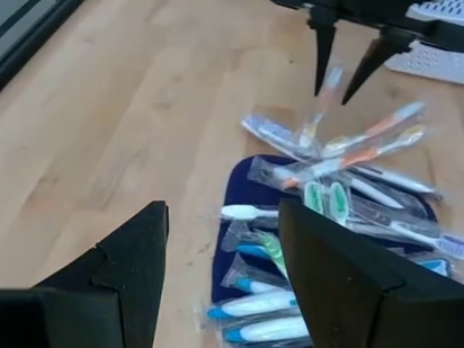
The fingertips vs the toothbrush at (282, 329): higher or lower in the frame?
higher
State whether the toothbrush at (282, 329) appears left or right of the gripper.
right
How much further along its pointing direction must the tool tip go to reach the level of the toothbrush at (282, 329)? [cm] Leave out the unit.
10.4
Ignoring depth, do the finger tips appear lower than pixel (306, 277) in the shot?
no
